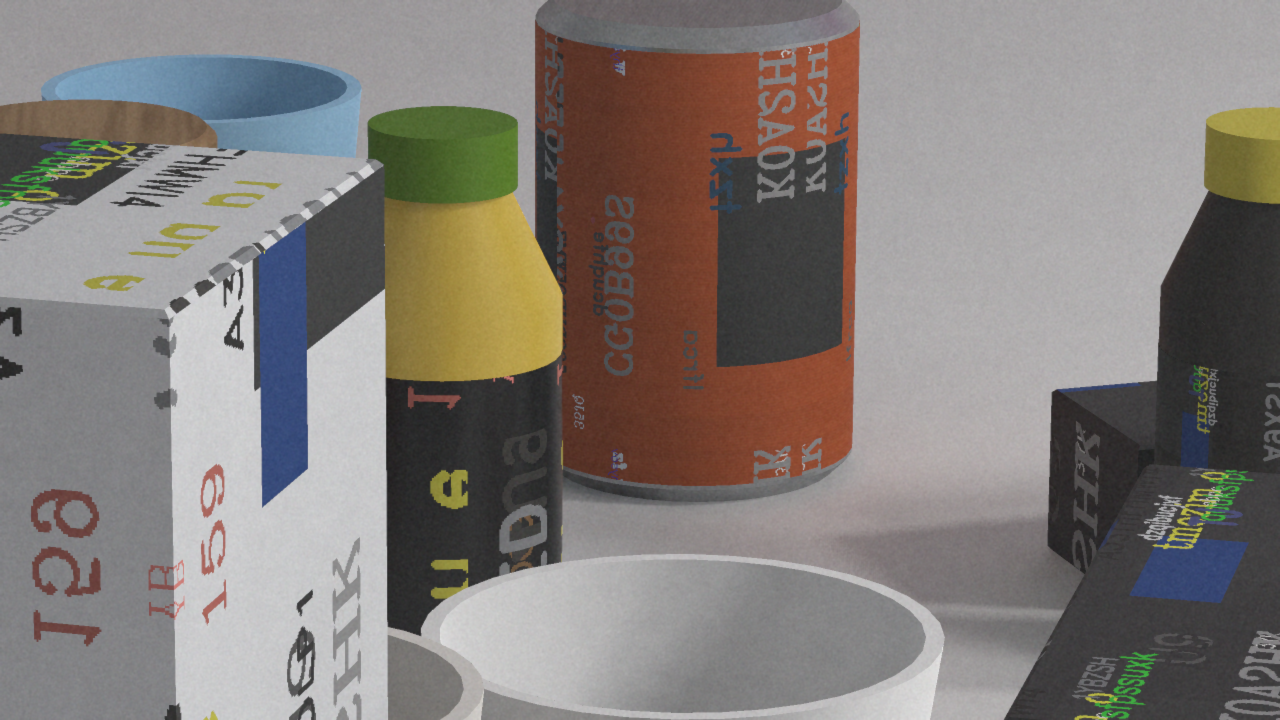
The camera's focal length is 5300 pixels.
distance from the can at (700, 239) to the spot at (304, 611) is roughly 586 millimetres
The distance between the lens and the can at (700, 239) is 1185 millimetres.
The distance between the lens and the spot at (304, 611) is 604 millimetres.
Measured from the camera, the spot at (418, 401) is 1048 millimetres away.
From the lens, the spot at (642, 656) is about 887 millimetres away.
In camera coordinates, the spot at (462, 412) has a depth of 1049 millimetres.
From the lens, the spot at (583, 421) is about 1207 millimetres away.
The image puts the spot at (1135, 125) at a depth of 1580 millimetres.
